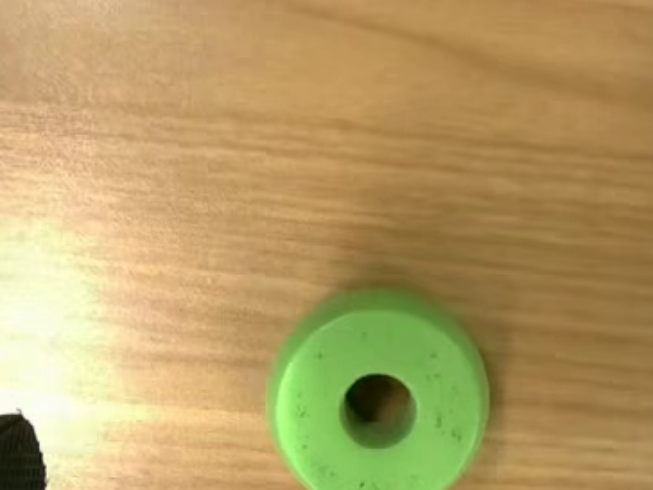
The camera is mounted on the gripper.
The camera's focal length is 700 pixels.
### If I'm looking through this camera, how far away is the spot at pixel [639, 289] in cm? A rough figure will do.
18 centimeters

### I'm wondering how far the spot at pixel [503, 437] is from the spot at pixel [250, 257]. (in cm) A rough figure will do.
8 centimeters

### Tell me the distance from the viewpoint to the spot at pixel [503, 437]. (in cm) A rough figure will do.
18 centimeters

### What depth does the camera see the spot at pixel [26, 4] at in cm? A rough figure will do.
18 centimeters

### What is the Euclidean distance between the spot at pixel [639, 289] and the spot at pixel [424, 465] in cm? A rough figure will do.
7 centimeters

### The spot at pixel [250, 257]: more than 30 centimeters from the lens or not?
no

